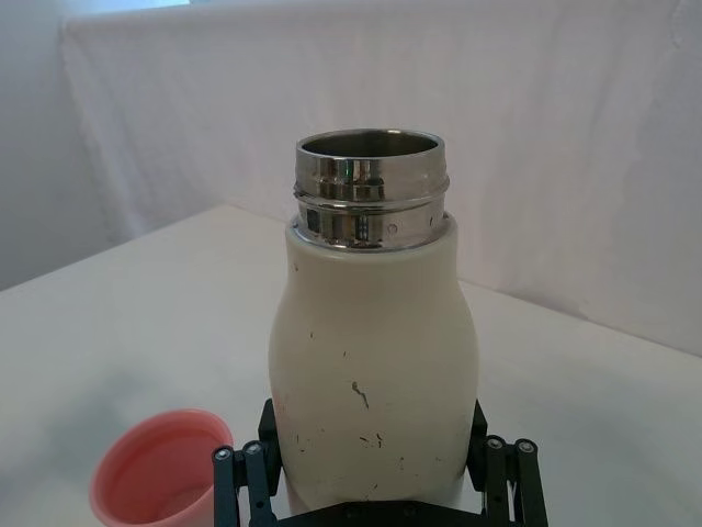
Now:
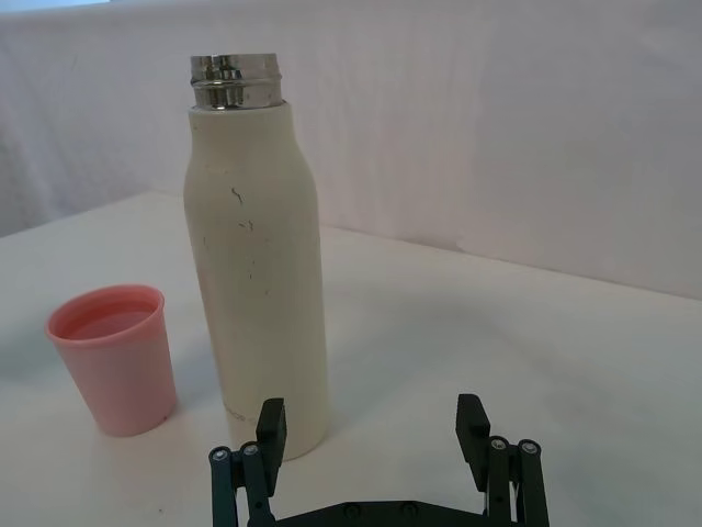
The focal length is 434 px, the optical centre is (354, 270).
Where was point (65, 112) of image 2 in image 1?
[140, 117]
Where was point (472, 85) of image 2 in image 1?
[632, 120]
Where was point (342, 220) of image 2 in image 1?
hidden
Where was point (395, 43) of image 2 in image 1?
[524, 60]
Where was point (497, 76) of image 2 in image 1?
[674, 110]
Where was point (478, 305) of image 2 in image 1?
[618, 417]
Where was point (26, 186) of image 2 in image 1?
[106, 186]
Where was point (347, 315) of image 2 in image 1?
hidden
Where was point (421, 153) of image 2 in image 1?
[545, 198]
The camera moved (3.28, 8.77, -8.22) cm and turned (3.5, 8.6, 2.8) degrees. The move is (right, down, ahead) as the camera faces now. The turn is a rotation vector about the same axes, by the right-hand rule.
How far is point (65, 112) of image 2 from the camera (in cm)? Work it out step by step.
In image 1: (140, 117)
Lens distortion: small
Without the rotation = (140, 117) rotated by (-3.5, -8.6, -2.8) degrees = (50, 147)
Shift in y = 147 - 112 = 35 px
Pixels from centre = 147 - 270 = -123 px
Depth = (focal length * move down - pixels from centre * move ahead) / shift = (434 * 8.77 - (-123) * (-8.22)) / 35 = (3806.18 - 1011.06) / 35 = 2795.12 / 35 = 79.9 cm
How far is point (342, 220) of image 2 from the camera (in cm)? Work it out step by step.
In image 1: hidden, so can't triangulate
Depth by eye ≈ 60.0 cm
